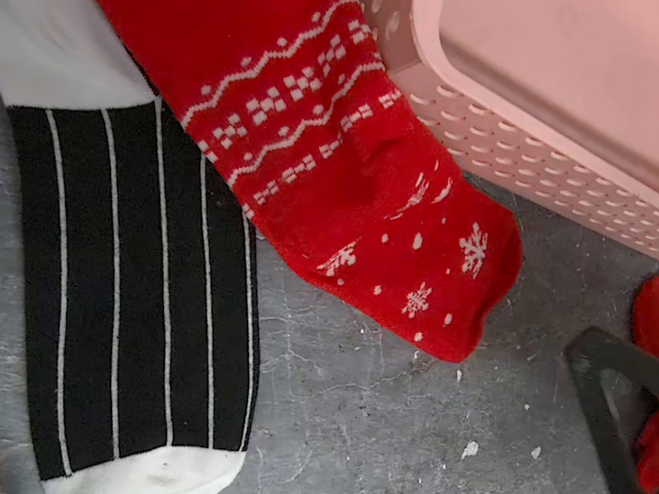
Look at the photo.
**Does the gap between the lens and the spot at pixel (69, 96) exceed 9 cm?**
yes

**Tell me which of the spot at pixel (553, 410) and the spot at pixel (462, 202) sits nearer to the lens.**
the spot at pixel (462, 202)

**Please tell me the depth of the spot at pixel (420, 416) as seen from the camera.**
27.6 cm

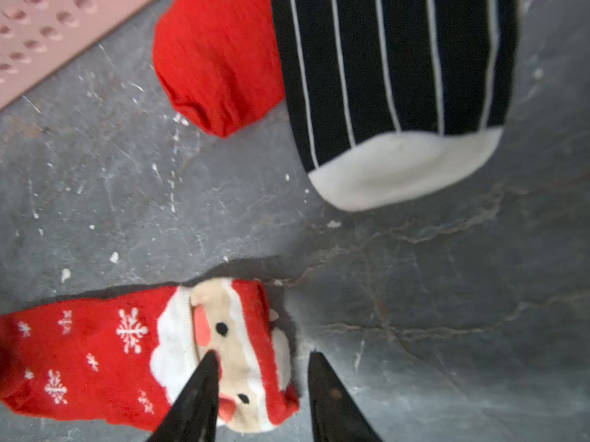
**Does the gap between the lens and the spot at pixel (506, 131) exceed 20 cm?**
no

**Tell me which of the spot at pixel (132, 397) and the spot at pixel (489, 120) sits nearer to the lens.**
the spot at pixel (489, 120)

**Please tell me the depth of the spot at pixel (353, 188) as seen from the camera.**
11.3 cm

